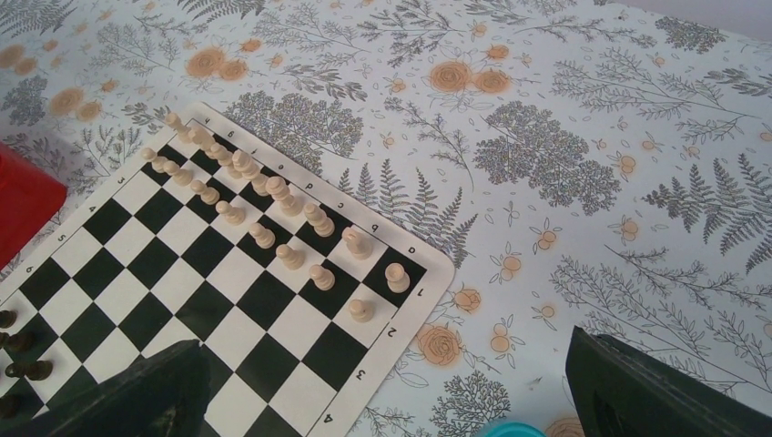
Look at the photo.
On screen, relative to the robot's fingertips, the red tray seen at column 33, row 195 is higher.
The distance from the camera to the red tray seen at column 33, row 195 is 36.4 centimeters.
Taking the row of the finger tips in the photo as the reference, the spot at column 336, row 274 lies above it.
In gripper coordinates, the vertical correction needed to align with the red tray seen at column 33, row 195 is 6.2 centimeters down.
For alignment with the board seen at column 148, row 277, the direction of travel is left.
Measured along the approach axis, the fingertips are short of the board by 20.9 centimeters.
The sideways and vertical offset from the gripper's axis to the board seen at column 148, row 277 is 21.7 centimeters left and 11.8 centimeters down.
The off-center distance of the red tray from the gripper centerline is 34.2 centimeters left.
